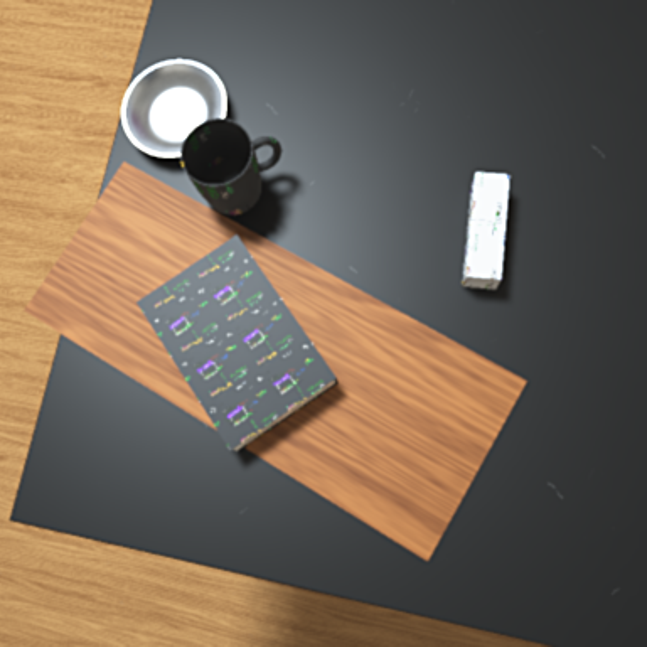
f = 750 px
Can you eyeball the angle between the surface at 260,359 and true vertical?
90 deg
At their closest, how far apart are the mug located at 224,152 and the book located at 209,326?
3.5 cm
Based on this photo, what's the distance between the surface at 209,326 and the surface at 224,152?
21.1 cm
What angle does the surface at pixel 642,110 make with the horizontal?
0 deg
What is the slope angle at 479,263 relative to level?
0 deg
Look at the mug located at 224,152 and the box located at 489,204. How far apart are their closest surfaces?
21.6 cm
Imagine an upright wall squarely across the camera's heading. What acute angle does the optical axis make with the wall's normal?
76 deg
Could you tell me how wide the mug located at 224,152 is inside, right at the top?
7.6 cm
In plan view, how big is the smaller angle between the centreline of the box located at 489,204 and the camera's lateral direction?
83 deg
